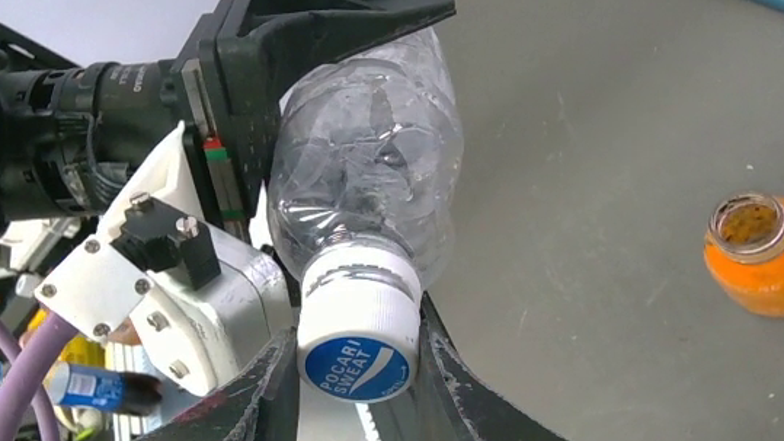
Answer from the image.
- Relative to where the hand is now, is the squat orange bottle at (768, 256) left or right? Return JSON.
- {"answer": "right"}
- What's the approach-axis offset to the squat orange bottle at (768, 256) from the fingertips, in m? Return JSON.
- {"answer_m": 0.125}
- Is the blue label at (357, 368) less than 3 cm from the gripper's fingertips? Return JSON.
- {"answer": true}
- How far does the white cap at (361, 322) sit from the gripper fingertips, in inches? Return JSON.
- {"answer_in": 0.9}
